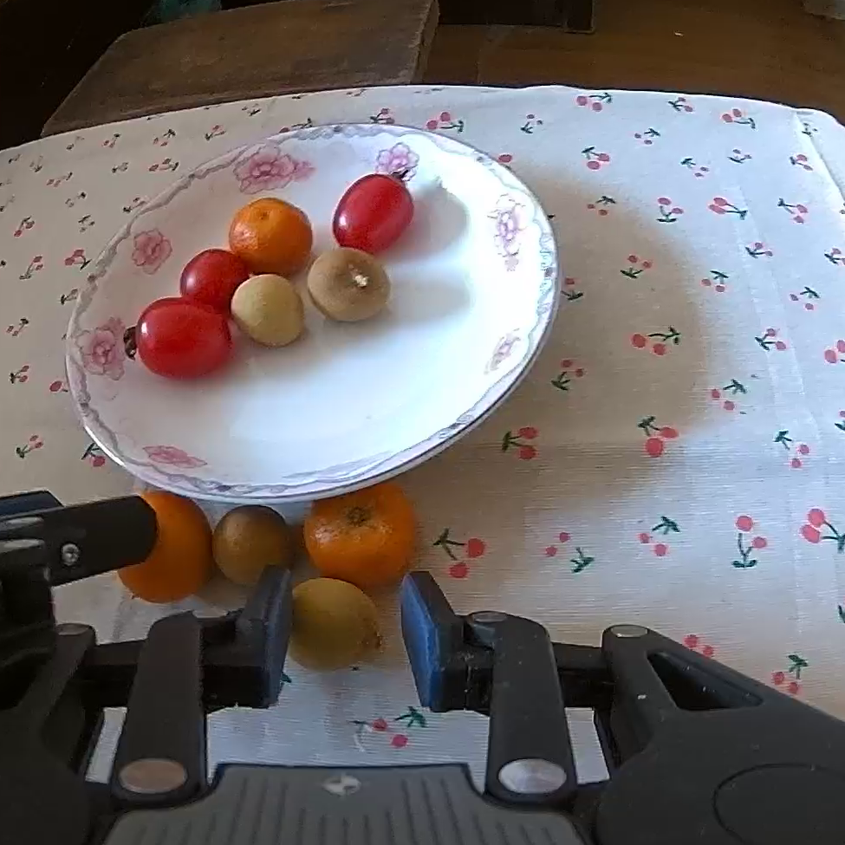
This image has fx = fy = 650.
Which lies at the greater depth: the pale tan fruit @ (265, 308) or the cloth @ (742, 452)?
The pale tan fruit.
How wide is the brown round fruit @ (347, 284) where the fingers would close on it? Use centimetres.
2.9 centimetres.
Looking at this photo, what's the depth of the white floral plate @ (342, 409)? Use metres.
0.222 metres.
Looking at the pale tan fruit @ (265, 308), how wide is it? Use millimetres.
26 millimetres.
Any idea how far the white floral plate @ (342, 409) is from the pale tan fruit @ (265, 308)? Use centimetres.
4.6 centimetres.
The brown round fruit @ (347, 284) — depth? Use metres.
0.223 metres.
